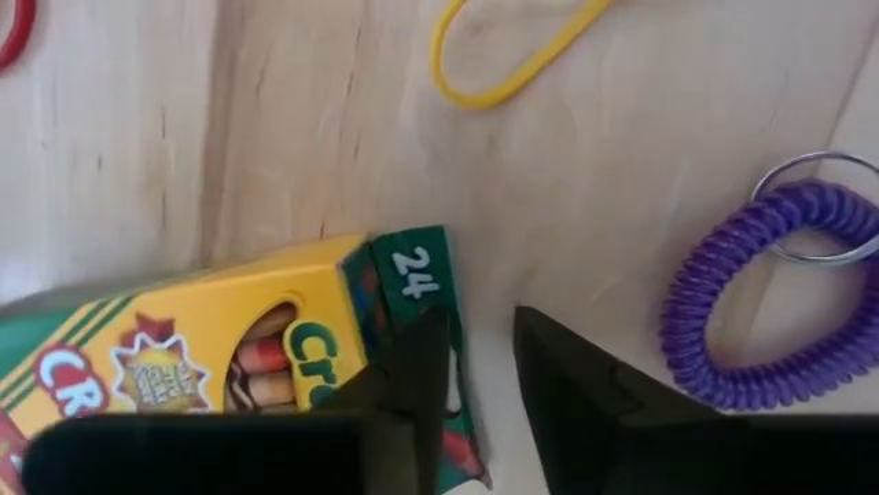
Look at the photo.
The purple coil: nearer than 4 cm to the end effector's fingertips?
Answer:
No.
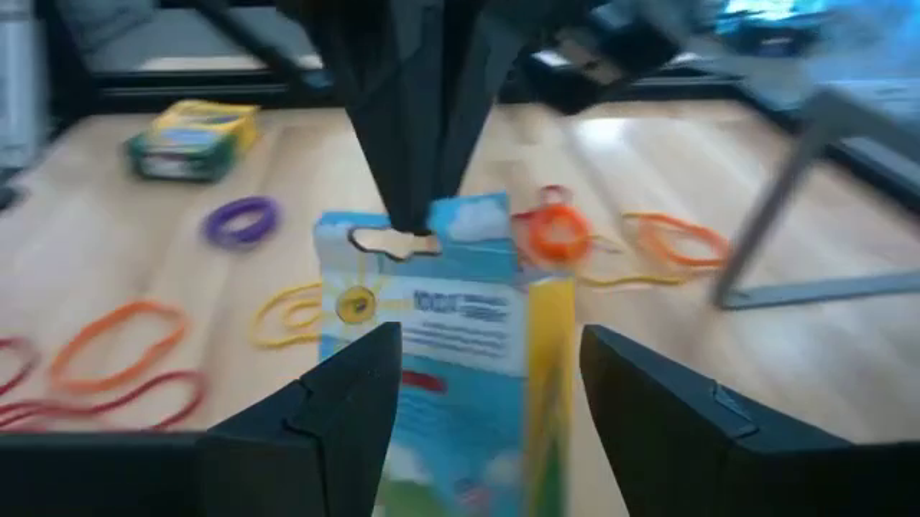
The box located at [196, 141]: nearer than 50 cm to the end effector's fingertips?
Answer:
Yes.
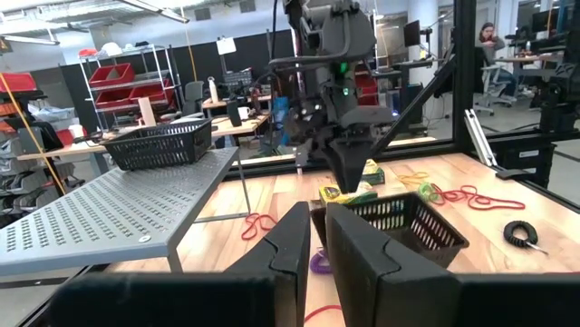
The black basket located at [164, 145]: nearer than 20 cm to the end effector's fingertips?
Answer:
No.
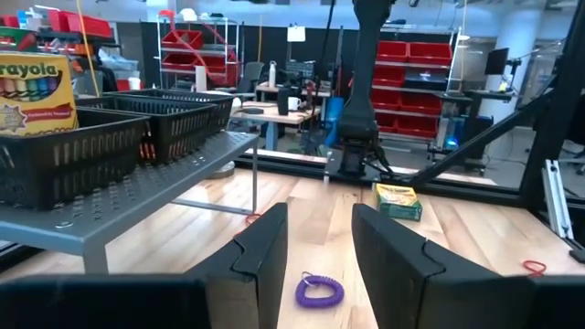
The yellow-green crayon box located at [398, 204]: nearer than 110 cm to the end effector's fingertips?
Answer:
Yes.
